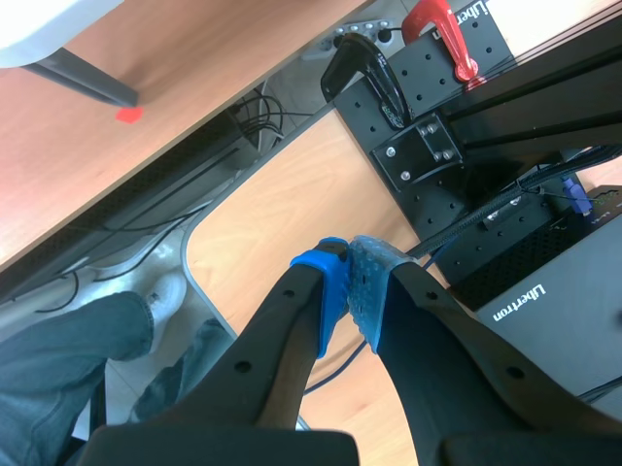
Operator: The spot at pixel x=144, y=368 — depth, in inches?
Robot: 47.9 in.
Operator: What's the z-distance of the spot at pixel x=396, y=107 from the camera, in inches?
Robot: 15.7 in.
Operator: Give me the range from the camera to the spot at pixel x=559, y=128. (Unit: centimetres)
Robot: 23.0 cm.
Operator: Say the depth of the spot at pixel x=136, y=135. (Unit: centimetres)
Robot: 41.8 cm.
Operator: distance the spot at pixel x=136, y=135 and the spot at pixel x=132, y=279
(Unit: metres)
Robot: 0.861 m.
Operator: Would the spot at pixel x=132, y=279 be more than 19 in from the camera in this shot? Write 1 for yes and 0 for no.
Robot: 1
